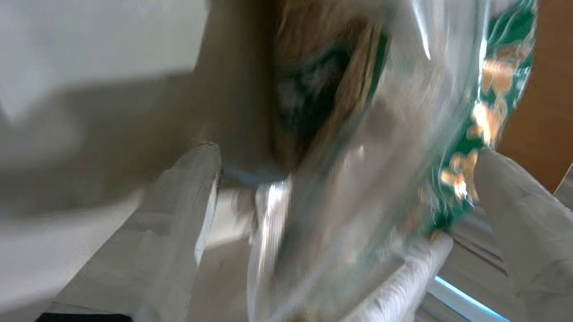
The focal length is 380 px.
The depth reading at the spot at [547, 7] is fifty centimetres.
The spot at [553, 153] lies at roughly fifty centimetres from the camera.
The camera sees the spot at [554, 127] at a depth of fifty centimetres.
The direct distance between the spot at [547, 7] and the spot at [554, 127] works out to sixteen centimetres.
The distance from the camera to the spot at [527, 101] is fifty-one centimetres.
